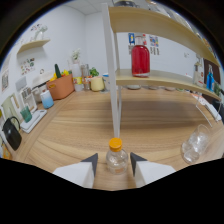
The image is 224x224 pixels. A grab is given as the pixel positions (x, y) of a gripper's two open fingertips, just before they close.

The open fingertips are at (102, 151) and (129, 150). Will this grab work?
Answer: Yes

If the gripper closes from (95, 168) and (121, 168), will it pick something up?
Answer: No

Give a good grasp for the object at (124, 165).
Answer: [[104, 154], [127, 150]]

